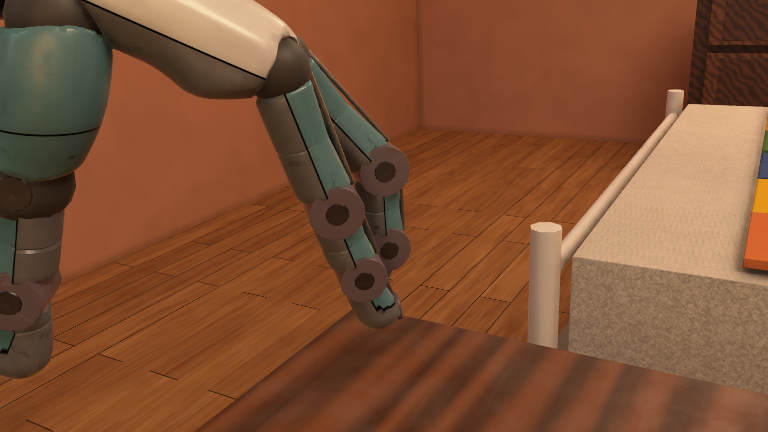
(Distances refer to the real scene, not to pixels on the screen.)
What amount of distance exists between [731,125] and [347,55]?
2.662m

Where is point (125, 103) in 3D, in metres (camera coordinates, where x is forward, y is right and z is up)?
(2.924, -1.120, 0.487)

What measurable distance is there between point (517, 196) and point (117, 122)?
2.001m

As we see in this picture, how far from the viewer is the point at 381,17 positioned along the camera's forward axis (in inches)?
184.62

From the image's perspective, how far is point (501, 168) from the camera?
414.1 cm

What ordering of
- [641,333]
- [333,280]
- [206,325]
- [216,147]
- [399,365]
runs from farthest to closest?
[216,147] > [333,280] > [206,325] > [641,333] > [399,365]

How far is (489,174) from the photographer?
4024mm

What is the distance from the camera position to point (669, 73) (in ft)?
14.359

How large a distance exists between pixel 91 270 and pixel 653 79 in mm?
3579

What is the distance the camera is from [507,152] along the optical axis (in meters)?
4.521

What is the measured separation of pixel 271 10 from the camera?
3.679m

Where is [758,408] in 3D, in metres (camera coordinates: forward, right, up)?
(0.559, 0.310, -0.159)

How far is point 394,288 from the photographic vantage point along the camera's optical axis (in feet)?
8.415

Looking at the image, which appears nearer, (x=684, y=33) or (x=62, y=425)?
(x=62, y=425)

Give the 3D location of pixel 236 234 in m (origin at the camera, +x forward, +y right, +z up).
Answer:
(3.224, -0.705, -0.088)

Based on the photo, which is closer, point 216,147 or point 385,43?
point 216,147

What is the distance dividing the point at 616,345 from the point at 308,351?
0.771 metres

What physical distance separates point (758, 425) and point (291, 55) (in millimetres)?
503

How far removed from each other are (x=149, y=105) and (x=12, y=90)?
9.904 feet

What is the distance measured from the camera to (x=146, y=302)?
8.361 ft

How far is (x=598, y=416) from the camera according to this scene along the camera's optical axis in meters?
0.559

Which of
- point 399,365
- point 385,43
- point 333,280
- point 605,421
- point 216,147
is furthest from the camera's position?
point 385,43

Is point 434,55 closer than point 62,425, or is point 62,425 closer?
point 62,425
